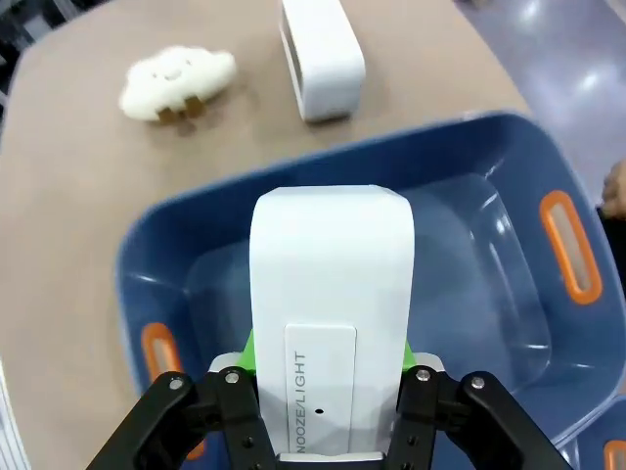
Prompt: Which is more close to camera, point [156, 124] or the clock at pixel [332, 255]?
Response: Should be the clock at pixel [332, 255].

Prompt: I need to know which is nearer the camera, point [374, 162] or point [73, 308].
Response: It's point [374, 162].

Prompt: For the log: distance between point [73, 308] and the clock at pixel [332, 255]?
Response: Straight line: 27.7 cm.

